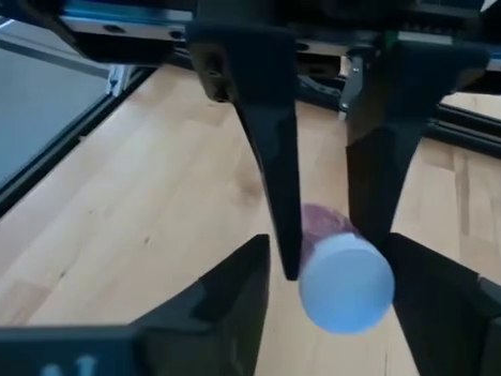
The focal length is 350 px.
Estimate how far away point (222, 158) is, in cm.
43.9
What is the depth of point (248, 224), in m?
0.381
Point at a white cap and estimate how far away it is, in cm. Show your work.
Position in the image: (346, 276)
Edges: (323, 328), (370, 244)
Size in the image = √((370 − 323)² + (328 − 244)²) = 96 px
Real size ≈ 2.7 cm
Depth = focal length × real size ÷ size in the image = 350 × 2.7 ÷ 96 = 9.8 cm
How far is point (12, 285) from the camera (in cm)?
30.3
